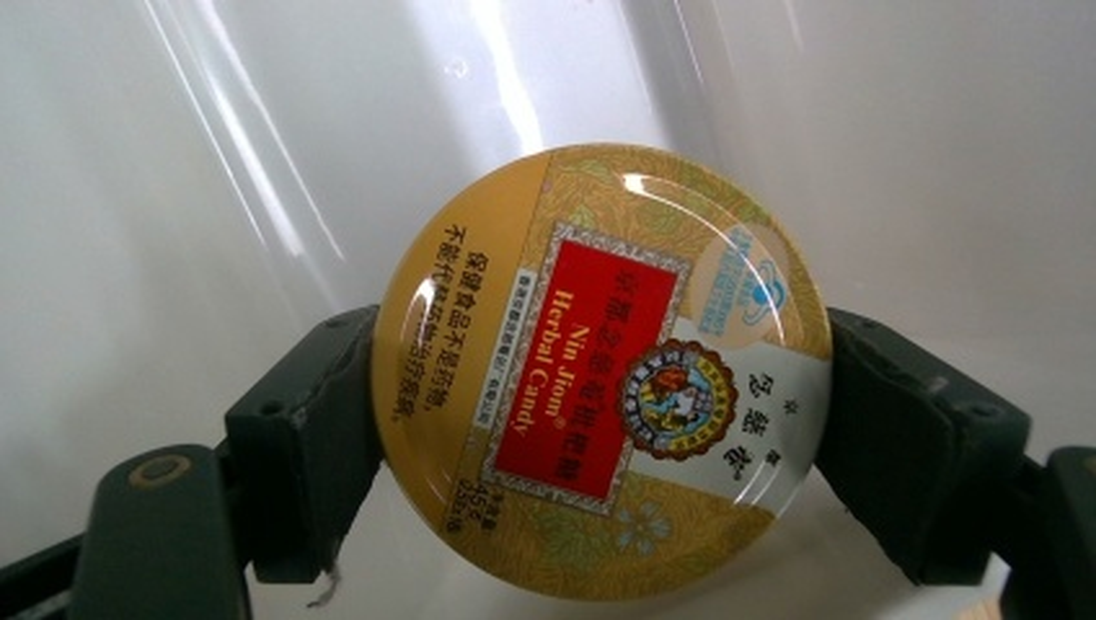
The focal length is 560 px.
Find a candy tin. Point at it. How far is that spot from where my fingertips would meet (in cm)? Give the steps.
Where the fingertips would meet: pixel (591, 342), depth: about 11.2 cm
Candy tin: pixel (598, 378), depth: about 8.3 cm
Ahead = object depth - fingertip depth = 8.3 - 11.2 = -2.9 cm
Right of the fingertips: about -0.1 cm
Down from the fingertips: about 0.4 cm
Distance = sqrt(ahead^2 + right^2 + down^2) = sqrt((-2.9)^2 + (-0.1)^2 + 0.4^2) = 2.9 cm
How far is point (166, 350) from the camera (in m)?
0.168
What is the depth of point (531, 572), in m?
0.087
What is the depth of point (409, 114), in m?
0.172
